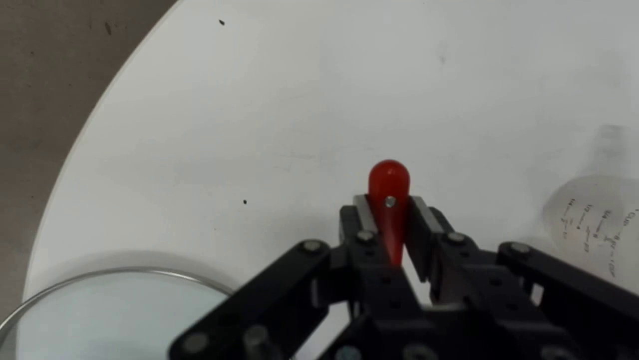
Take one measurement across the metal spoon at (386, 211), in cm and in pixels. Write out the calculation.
Physical size ≈ 1.5 cm
Opposite edges: (372, 210), (405, 213)
Size in the image = √((405 − 372)² + (213 − 210)²) = 33 px
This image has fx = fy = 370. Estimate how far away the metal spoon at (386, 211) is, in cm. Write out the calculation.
Distance from the camera = focal length × physical size / size in the image = 370 × 1.5 / 33 = 16.8 cm
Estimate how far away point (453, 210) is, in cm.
28.1
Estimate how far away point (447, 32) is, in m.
0.25
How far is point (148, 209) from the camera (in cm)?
25.1
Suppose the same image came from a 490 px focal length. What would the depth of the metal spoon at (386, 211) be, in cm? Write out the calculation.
Distance from the camera = focal length × physical size / size in the image = 490 × 1.5 / 33 = 22.3 cm
